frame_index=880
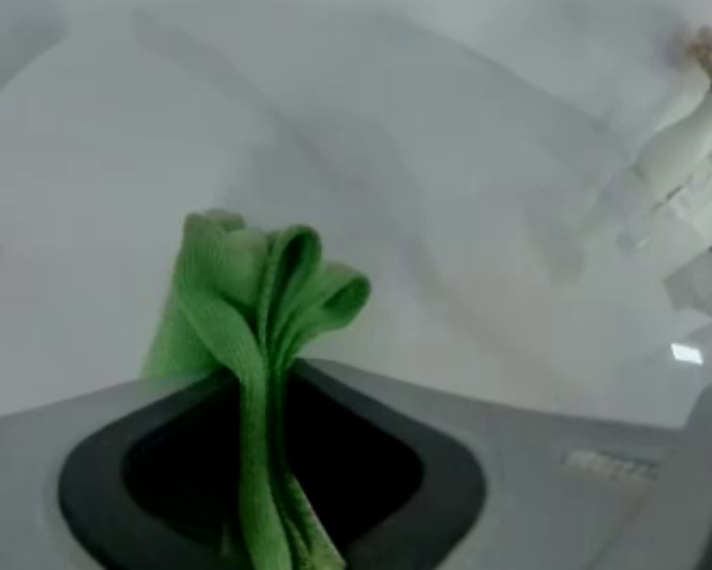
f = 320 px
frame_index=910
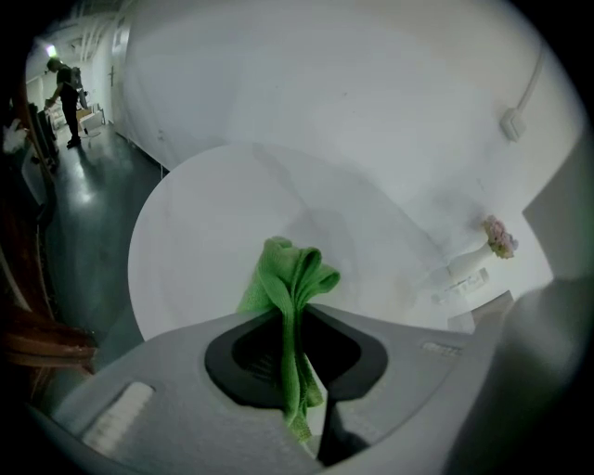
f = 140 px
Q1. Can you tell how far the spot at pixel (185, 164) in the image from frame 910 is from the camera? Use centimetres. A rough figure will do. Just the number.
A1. 17

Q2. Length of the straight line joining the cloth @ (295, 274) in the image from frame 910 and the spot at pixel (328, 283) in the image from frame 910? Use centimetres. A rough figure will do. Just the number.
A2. 3

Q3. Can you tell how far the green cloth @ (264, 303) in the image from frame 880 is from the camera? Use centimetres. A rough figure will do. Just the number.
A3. 10

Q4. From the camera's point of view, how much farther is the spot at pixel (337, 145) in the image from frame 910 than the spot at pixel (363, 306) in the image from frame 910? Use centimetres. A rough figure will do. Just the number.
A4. 29

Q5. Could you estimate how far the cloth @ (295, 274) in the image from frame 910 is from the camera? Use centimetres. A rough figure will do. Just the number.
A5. 10

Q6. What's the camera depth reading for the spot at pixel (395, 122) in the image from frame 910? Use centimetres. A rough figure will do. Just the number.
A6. 31

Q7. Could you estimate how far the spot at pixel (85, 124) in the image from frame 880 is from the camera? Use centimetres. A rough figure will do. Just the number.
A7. 13

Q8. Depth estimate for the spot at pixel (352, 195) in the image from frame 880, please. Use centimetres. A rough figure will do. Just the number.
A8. 19

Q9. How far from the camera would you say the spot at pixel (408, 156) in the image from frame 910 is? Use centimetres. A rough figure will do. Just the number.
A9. 36

